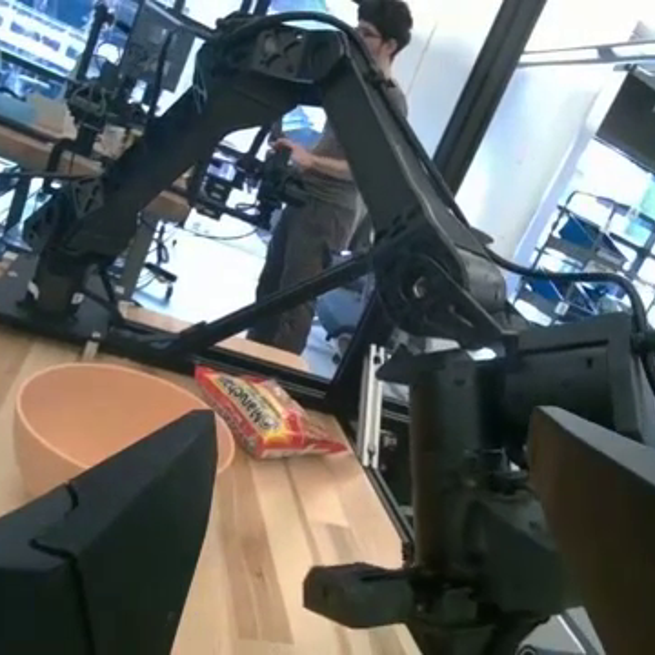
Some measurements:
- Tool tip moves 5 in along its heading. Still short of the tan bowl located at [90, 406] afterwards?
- Yes
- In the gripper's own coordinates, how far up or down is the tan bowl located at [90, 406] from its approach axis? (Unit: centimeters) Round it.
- Move 15 cm down.
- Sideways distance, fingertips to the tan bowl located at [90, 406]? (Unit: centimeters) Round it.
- About 19 cm left, I think.
